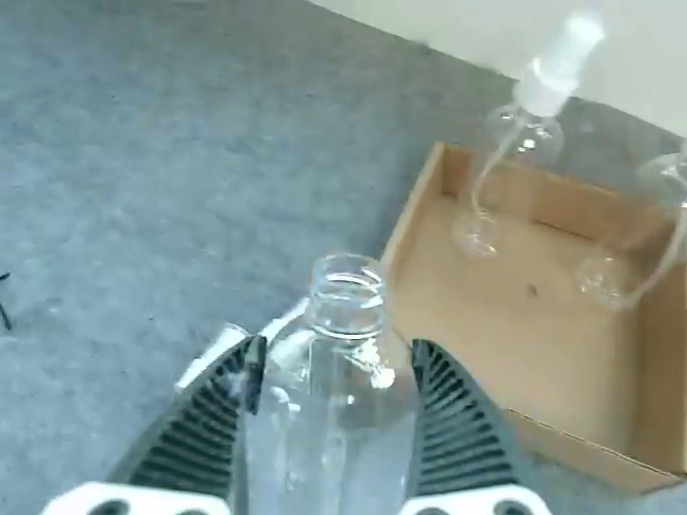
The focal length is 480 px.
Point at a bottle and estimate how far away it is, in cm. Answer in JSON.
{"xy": [521, 133], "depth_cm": 23.9}
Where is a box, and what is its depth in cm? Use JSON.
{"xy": [587, 378], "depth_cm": 26.1}
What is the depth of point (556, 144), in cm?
24.2
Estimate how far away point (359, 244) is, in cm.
30.9
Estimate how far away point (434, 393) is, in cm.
10.2
